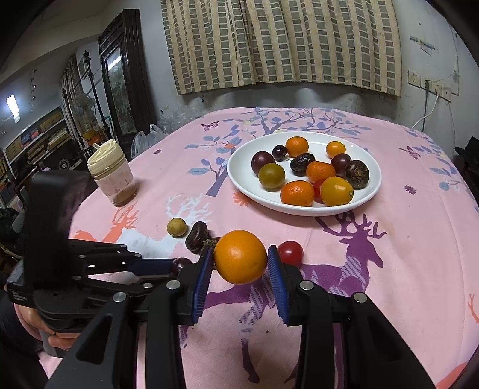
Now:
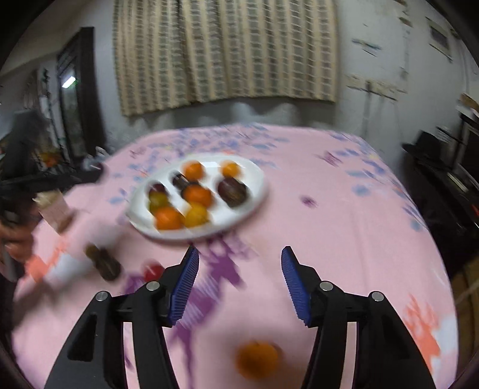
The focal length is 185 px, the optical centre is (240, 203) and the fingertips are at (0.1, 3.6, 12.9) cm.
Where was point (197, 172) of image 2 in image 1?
[304, 148]
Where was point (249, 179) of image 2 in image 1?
[366, 161]
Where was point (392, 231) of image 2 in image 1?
[470, 225]
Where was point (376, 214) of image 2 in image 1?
[458, 209]
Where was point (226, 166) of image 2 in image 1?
[334, 145]
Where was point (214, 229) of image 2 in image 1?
[347, 206]
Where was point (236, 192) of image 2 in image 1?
[362, 173]
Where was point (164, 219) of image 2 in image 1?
[294, 190]
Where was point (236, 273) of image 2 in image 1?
[376, 253]
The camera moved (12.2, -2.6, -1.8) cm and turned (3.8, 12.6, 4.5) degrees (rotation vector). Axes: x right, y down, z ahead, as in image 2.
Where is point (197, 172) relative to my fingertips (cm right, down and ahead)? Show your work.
Same point in image 1: (304, 148)
Lens distortion: too large to triangulate
Depth ≈ 35.9 cm
Right of the camera ≈ -8.7 cm
Down from the camera ≈ -6.3 cm
Offset = (right, down, depth) − fingertips = (-8.7, -6.3, 35.9) − (0.1, 3.6, 12.9) = (-8.8, -9.9, 23.0) cm
Between the fingers? no
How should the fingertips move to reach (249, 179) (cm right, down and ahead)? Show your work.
Same point in image 1: (366, 161)
Lens distortion: too large to triangulate
Depth ≈ 34.3 cm
Right of the camera ≈ 1.7 cm
Down from the camera ≈ -4.6 cm
Offset = (right, down, depth) − fingertips = (1.7, -4.6, 34.3) − (0.1, 3.6, 12.9) = (1.6, -8.2, 21.4) cm
Between the fingers? no
